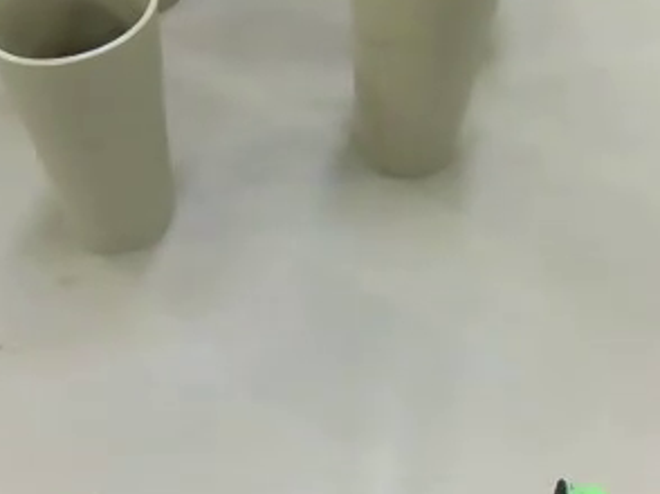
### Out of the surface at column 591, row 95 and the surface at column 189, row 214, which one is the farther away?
surface at column 591, row 95

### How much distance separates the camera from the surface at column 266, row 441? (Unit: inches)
16.1

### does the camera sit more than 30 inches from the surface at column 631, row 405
nope

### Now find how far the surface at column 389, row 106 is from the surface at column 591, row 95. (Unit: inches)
7.5

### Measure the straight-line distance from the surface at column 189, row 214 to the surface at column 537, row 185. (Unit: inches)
8.8

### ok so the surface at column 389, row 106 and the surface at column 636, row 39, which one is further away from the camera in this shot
surface at column 636, row 39

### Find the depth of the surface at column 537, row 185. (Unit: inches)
20.4

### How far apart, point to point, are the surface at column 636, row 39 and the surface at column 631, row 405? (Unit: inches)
12.8

